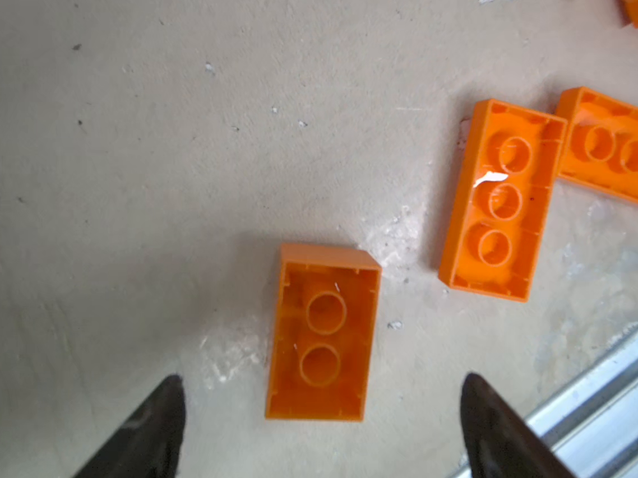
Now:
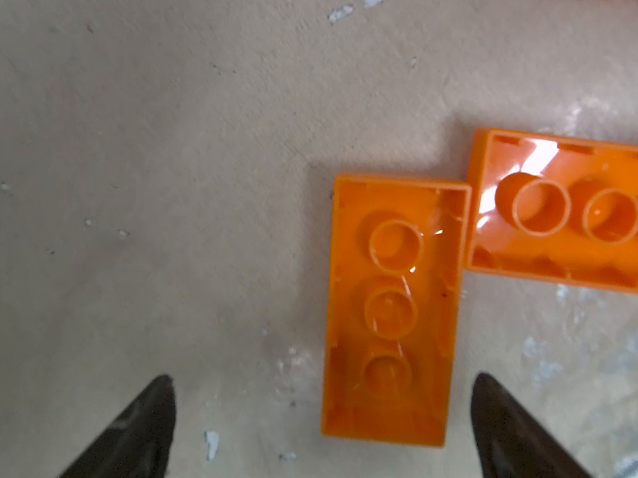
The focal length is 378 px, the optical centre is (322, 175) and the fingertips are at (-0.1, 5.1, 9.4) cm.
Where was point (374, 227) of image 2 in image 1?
[504, 139]
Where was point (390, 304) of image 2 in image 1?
[505, 195]
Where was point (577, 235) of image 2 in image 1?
[612, 168]
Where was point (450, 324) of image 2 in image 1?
[543, 212]
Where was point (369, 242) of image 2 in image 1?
[500, 149]
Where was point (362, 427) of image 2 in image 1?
[477, 282]
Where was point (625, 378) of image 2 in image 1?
[619, 278]
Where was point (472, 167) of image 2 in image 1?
[564, 110]
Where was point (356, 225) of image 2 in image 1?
[490, 137]
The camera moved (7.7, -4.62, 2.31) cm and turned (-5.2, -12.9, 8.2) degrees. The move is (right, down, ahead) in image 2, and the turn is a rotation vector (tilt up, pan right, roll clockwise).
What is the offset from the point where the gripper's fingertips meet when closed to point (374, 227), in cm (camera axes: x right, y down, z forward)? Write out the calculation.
Same point in image 1: (504, 139)
Lens distortion: small
With the camera's turn undone = (504, 139) rotated by (5.2, 12.9, -8.2) degrees = (617, 59)
Shift in x = 617 - 374 = 243 px
Pixels from centre = 617 - 322 = 295 px
Depth = (focal length * move right - pixels from centre * move ahead) / shift = (378 * 7.7 - 295 * 2.31) / 243 = (2910.6 - 681.45) / 243 = 2229.15 / 243 = 9.2 cm
Right of the camera = (x - centre x) * depth / focal length = (374 - 322) * 9.2 / 378 = 1.3 cm
Down from the camera = (y - centre y) * depth / focal length = (227 - 175) * 9.2 / 378 = 1.3 cm
Offset = (right, down, depth) - fingertips = (1.3, 1.3, 9.2) - (-0.1, 5.1, 9.4) = (1.4, -3.8, -0.2) cm
Between the fingers? no
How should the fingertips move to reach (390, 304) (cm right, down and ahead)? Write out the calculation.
Same point in image 1: (505, 195)
Lens distortion: small
With the camera's turn undone = (505, 195) rotated by (5.2, 12.9, -8.2) degrees = (624, 124)
Shift in x = 624 - 390 = 234 px
Pixels from centre = 624 - 322 = 302 px
Depth = (focal length * move right - pixels from centre * move ahead) / shift = (378 * 7.7 - 302 * 2.31) / 234 = (2910.6 - 697.62) / 234 = 2212.98 / 234 = 9.5 cm
Right of the camera: about 1.7 cm
Down from the camera: about 3.0 cm
Offset = (right, down, depth) - fingertips = (1.7, 3.0, 9.5) - (-0.1, 5.1, 9.4) = (1.8, -2.1, 0.1) cm
Between the fingers? no
